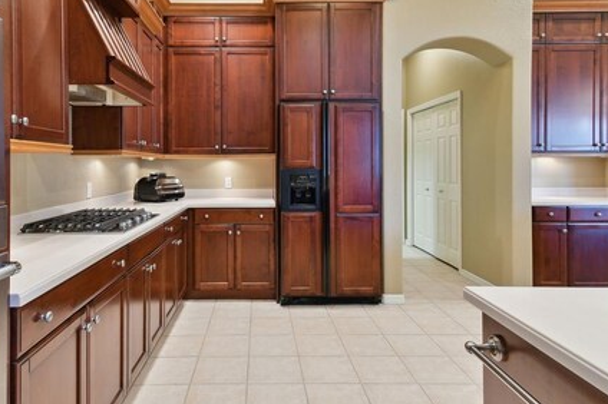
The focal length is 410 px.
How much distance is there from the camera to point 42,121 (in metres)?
1.69

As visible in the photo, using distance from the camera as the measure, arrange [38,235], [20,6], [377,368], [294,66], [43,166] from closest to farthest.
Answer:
[20,6]
[38,235]
[43,166]
[377,368]
[294,66]

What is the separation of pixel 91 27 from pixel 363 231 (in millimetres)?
2868

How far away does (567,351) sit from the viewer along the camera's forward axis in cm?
86

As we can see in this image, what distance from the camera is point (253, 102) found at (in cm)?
407

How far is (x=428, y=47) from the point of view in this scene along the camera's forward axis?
405 cm

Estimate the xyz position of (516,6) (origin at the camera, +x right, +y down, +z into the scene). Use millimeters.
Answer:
(2006, -1884, 3973)

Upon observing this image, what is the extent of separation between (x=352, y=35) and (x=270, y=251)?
2215 mm

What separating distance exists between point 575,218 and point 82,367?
4.44 m

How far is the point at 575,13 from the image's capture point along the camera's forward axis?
14.5ft

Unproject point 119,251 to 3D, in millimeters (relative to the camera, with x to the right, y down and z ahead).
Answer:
(-932, 246, 1972)

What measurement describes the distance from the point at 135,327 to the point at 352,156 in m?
2.42

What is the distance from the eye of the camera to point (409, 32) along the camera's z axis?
389cm

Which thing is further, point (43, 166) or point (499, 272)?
point (499, 272)

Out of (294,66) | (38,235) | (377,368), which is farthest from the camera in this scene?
(294,66)

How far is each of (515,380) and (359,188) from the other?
290 centimetres

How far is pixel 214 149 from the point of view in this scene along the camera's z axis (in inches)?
161

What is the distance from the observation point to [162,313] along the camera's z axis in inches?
115

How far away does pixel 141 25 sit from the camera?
3.23 meters

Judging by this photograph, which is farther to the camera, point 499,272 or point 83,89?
point 499,272

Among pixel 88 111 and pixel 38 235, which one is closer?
pixel 38 235

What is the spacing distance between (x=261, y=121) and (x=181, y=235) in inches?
56.0

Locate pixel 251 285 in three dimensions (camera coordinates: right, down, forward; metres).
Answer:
(-0.53, 0.80, 3.98)
